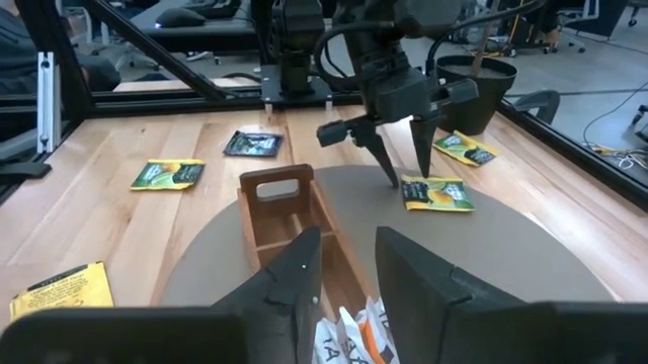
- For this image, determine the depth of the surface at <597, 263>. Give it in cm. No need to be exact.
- 31 cm
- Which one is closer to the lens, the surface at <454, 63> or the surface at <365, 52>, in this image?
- The surface at <365, 52>
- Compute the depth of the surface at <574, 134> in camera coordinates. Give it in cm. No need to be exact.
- 236 cm
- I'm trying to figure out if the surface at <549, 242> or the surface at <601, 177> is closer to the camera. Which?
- The surface at <549, 242>
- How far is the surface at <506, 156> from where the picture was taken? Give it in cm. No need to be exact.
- 47 cm
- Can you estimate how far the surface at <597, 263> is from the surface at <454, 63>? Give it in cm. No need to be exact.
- 36 cm
